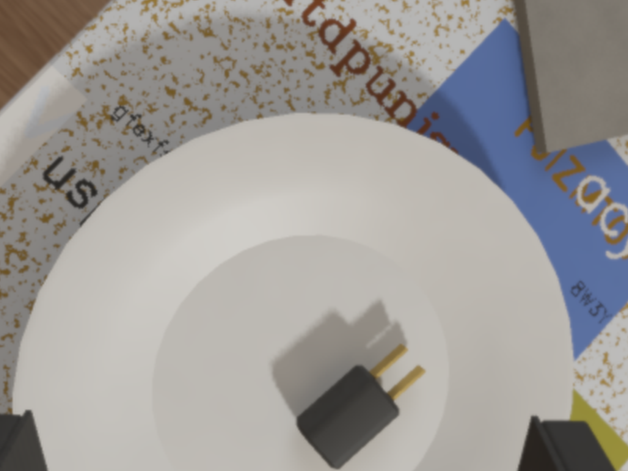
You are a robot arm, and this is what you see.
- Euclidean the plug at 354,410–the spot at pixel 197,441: 0.067 meters.
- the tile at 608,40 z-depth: 0.259 meters.
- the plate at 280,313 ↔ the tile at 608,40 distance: 0.186 meters.
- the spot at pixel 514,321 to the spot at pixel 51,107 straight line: 0.210 meters.
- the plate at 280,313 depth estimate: 0.241 meters.
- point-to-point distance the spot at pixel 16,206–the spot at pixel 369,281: 0.146 meters.
